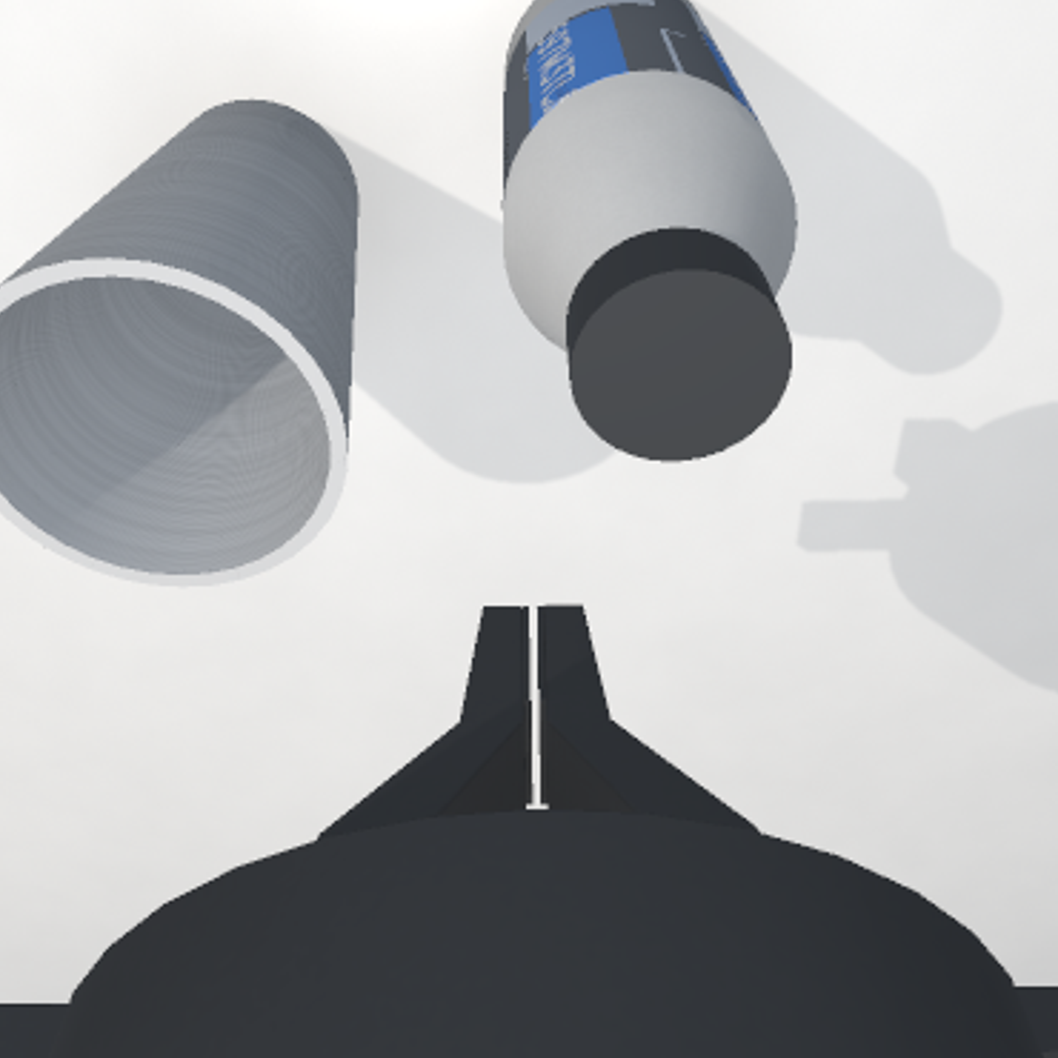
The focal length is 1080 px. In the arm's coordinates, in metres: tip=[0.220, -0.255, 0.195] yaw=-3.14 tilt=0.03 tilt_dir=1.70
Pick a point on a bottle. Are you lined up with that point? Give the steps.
Bottle: pixel (644, 215)
Where the gripper would land: (520, 156)
Error right in the image: about 0.017 m
Error up in the image: about 0.033 m, ignoring height (the point only appears below the landing spot because of the viewpoint)
Image right, in the arm's axes = (cos(yaw), sin(yaw)) = (cos(-3.14), sin(-3.14)) = (-1.000, -0.002)
Image up, in the arm's axes = (-sin(yaw), cos(yaw)) = (0.002, -1.000)
Move = error right * image right + error up * image up = 0.017 * (-1.000, -0.002) + 0.033 * (0.002, -1.000) = (-0.017, -0.033) m
Goal = tip + move = (0.220, -0.255) + (-0.017, -0.033) = (0.203, -0.288) m
Distance to move = sqrt((-0.017)^2 + (-0.033)^2) = 0.037 m
Lined up (within 0.02 m)? 0.037 >= 0.02, so no
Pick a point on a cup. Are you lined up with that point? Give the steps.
Cup: pixel (172, 378)
Where the gripper would land: (520, 156)
Error right in the image: about -0.078 m
Error up in the image: about -0.029 m
Image right, in the arm's axes = (cos(yaw), sin(yaw)) = (cos(-3.14), sin(-3.14)) = (-1.000, -0.002)
Image up, in the arm's axes = (-sin(yaw), cos(yaw)) = (0.002, -1.000)
Move = error right * image right + error up * image up = -0.078 * (-1.000, -0.002) + (-0.029) * (0.002, -1.000) = (0.078, 0.029) m
Goal = tip + move = (0.220, -0.255) + (0.078, 0.029) = (0.298, -0.226) m
Distance to move = sqrt(0.078^2 + 0.029^2) = 0.083 m
Lined up (within 0.02 m)? 0.083 >= 0.02, so no
